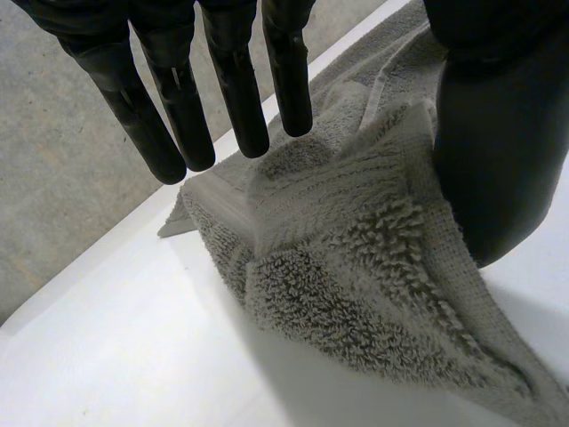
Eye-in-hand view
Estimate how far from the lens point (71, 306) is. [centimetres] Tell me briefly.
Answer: Point (71, 306) appears at a camera distance of 39 centimetres.
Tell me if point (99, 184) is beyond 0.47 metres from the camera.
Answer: Yes.
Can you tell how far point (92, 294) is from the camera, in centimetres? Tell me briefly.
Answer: Seen from the camera, point (92, 294) lies at a depth of 38 centimetres.
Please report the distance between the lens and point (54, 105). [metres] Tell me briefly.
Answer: Looking through the camera, point (54, 105) is about 0.54 metres away.
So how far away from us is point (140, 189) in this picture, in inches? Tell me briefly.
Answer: Point (140, 189) sits 24 inches from the camera.
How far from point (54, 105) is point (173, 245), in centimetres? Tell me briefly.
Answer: Measured point to point, point (173, 245) and point (54, 105) are 37 centimetres apart.
